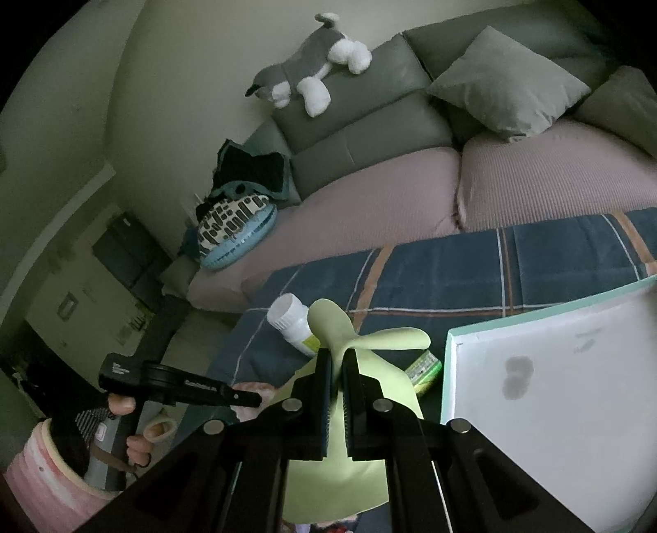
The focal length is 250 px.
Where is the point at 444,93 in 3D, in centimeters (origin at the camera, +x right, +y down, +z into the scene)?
(34.8, -60.7, 54.7)

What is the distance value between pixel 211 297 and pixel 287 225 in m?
0.55

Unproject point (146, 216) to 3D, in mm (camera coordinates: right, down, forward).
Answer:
(-2697, -1063, 2838)

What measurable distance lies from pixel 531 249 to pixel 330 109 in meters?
0.97

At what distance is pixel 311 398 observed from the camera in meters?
0.08

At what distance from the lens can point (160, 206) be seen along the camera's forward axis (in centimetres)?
239.8

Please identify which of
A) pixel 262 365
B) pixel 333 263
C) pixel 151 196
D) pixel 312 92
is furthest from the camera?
pixel 151 196

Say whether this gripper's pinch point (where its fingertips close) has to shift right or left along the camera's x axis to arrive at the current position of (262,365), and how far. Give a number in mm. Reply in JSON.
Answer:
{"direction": "left", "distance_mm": 122}

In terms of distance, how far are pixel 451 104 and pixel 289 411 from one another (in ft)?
3.16

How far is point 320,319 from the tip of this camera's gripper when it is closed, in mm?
33

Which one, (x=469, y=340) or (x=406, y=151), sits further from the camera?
(x=406, y=151)

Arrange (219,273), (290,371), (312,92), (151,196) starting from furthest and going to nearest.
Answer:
1. (151,196)
2. (219,273)
3. (312,92)
4. (290,371)

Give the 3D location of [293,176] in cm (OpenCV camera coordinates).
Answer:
(-19.3, -56.5, 115.9)

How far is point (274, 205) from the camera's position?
1146mm

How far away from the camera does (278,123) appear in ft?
3.58

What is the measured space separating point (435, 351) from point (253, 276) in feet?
2.33

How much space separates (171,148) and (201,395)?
92.51 inches

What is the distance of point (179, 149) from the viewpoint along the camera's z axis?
1597 millimetres

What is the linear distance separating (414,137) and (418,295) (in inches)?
28.22

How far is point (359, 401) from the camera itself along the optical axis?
0.08 meters

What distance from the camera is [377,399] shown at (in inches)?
3.25

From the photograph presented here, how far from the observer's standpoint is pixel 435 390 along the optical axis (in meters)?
0.23

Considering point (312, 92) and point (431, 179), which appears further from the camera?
point (312, 92)

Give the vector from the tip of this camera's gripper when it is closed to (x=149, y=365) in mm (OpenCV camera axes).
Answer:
(-144, 23, 24)

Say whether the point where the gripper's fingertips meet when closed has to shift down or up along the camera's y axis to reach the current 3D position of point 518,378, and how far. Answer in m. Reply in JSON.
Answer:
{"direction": "down", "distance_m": 0.046}

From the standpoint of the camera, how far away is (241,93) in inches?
42.65

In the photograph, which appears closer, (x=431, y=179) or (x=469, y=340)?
(x=469, y=340)
